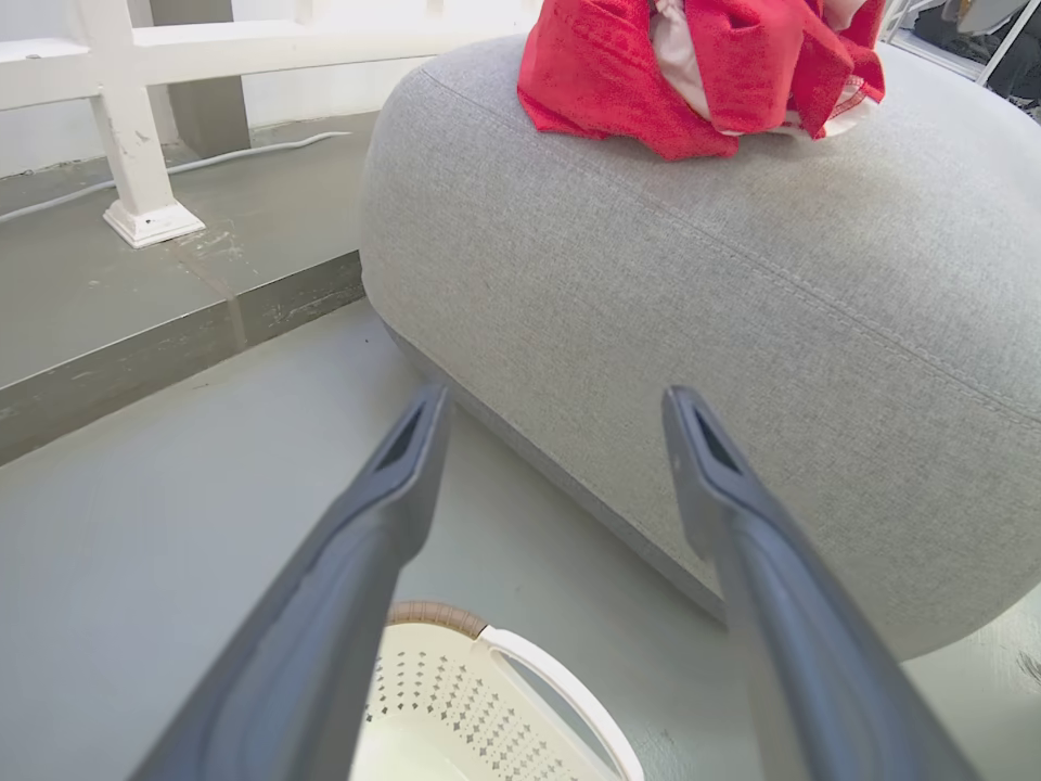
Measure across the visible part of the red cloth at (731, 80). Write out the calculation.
Real span: about 22.9 cm
Endpoints: (518, 80), (883, 80)
Span in pixels = 883 - 518 = 365 px
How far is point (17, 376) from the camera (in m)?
0.40
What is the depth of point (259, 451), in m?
0.49
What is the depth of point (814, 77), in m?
0.30
